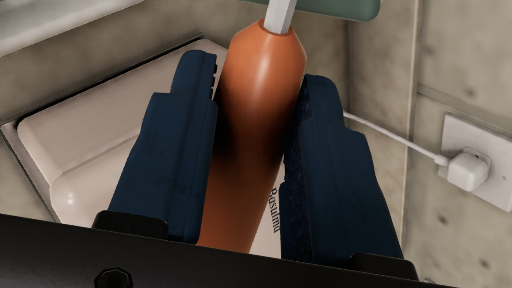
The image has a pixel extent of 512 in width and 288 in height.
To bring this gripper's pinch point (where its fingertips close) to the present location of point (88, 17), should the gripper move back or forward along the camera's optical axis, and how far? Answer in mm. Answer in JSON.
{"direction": "forward", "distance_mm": 127}

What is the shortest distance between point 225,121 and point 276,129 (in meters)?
0.015

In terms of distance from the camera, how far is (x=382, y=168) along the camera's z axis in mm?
595

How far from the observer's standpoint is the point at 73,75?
357 mm

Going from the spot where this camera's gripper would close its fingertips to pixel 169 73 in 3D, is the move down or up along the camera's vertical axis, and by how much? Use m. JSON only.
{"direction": "up", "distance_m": 0.040}

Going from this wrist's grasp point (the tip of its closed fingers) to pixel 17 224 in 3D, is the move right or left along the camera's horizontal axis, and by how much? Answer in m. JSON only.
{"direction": "left", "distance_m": 0.031}

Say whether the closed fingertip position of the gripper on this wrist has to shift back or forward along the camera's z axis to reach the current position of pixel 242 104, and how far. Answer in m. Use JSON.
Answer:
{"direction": "back", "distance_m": 0.022}

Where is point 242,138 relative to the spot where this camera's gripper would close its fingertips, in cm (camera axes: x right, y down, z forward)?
(-0.3, 1.2, -1.5)

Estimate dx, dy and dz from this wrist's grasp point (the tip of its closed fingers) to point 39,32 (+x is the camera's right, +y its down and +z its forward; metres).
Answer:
(-0.122, -0.049, 0.114)

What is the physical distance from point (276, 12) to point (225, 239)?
8.4 cm

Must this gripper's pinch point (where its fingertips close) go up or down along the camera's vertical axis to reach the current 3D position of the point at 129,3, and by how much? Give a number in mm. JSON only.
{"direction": "up", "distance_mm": 73}

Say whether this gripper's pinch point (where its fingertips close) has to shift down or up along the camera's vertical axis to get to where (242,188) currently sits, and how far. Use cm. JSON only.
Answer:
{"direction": "down", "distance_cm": 2.8}

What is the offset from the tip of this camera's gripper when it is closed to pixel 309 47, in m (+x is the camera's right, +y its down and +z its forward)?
(0.058, -0.089, 0.348)

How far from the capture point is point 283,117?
13.6cm

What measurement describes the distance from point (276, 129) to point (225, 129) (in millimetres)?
15

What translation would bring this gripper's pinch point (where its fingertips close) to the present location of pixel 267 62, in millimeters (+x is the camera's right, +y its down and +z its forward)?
(4, -7, -30)

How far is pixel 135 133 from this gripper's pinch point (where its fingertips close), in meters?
0.167

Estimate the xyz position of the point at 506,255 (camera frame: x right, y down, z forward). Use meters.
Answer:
(0.274, 0.122, 0.512)

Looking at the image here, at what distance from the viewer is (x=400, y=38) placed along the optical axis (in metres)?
0.469

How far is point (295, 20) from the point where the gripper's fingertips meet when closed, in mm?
340
